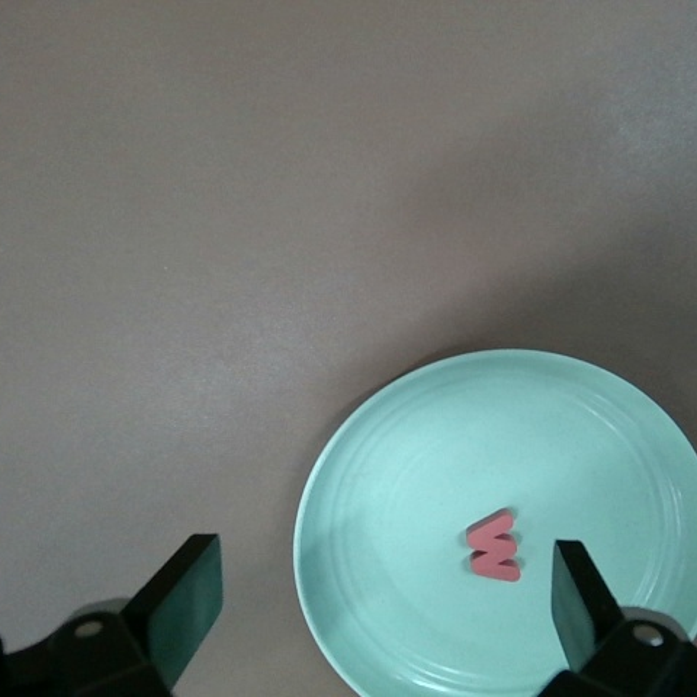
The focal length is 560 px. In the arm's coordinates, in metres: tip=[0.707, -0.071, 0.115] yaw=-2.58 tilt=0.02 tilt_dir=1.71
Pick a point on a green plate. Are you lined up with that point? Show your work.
Green plate: at (391, 479)
Going straight down, the gripper lands at: (405, 457)
Offset right in the picture ≈ -0.007 m
Offset up in the picture ≈ -0.012 m
Picture right, in the arm's axes = (cos(yaw), sin(yaw)) = (cos(-2.58), sin(-2.58)) = (-0.846, -0.533)
Picture up, in the arm's axes = (-sin(yaw), cos(yaw)) = (0.533, -0.846)
Move = offset right × picture right + offset up × picture up = -0.007 × (-0.846, -0.533) + (-0.012) × (0.533, -0.846) = (0.000, 0.014) m
Target = tip + move = (0.707, -0.071) + (0.000, 0.014) = (0.707, -0.057) m
Length of the move = √(0.000² + 0.014²) = 0.014 m
Lined up (within 0.02 m)? 0.014 < 0.02, so yes
